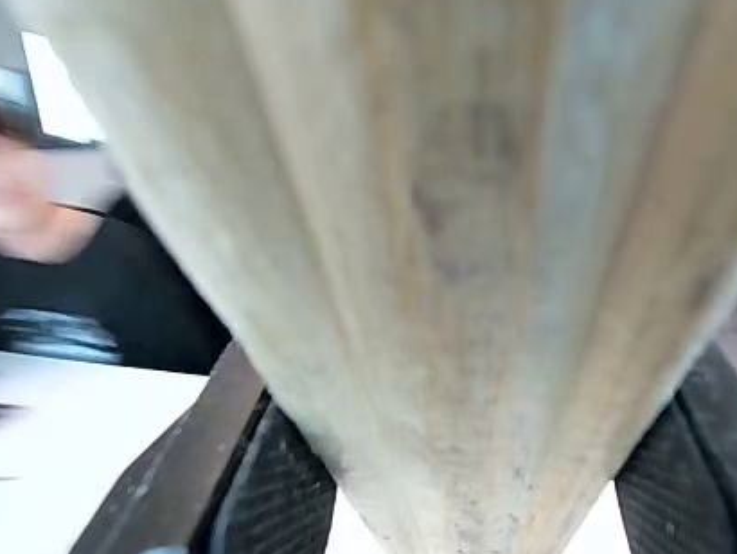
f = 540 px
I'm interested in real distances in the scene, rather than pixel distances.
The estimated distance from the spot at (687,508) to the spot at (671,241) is 3 centimeters.
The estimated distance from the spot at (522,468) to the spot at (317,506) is 3 centimeters.
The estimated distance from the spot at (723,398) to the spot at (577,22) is 5 centimeters.
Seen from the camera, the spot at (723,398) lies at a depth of 6 centimeters.
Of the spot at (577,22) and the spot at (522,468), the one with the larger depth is the spot at (522,468).
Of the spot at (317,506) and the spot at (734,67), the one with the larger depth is the spot at (317,506).
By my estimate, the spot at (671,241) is 4 centimeters from the camera.
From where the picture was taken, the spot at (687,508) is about 6 centimeters away.
